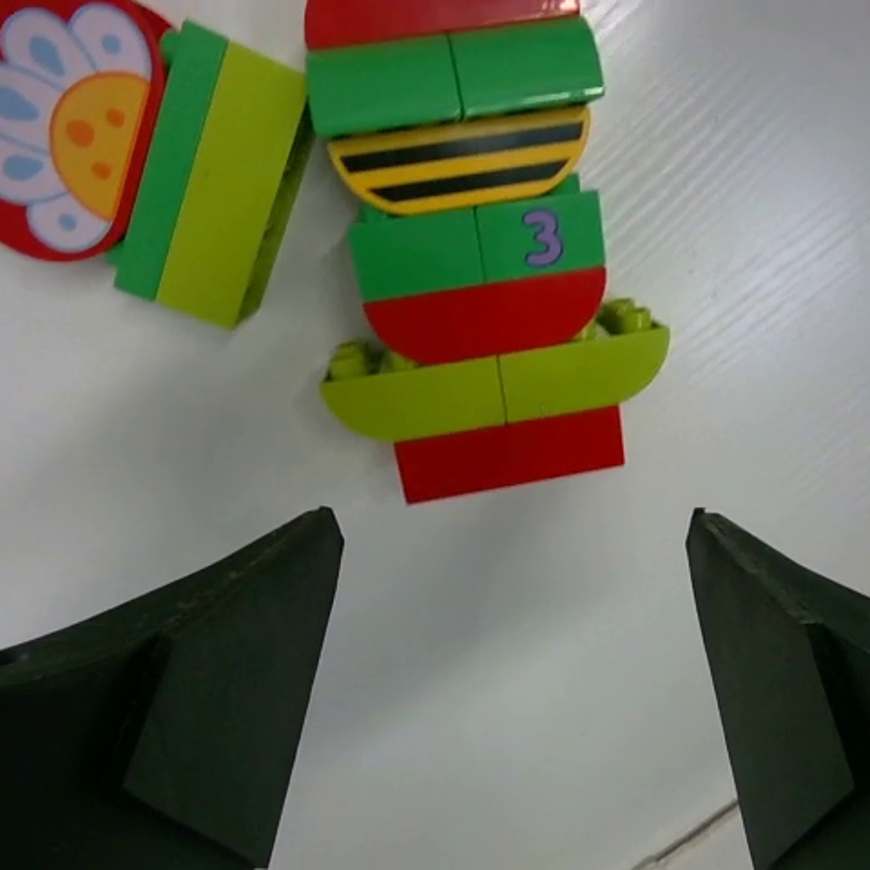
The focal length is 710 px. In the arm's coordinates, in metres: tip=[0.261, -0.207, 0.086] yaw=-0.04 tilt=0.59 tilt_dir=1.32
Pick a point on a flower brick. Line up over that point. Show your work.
Flower brick: pixel (48, 125)
Spot straight below the gripper: (492, 450)
Offset right in the image ≈ -0.097 m
Offset up in the image ≈ 0.081 m
Image right, in the arm's axes = (cos(yaw), sin(yaw)) = (cos(-0.04), sin(-0.04)) = (0.999, -0.040)
Image up, in the arm's axes = (-sin(yaw), cos(yaw)) = (0.040, 0.999)
Move = offset right * image right + offset up * image up = -0.097 * (0.999, -0.040) + 0.081 * (0.040, 0.999) = (-0.094, 0.085) m
New position = tip + move = (0.261, -0.207) + (-0.094, 0.085) = (0.167, -0.122) m
Distance to move = sqrt((-0.094)^2 + 0.085^2) = 0.127 m
Lined up before the move (within 0.02 m)? 0.127 >= 0.02, so no
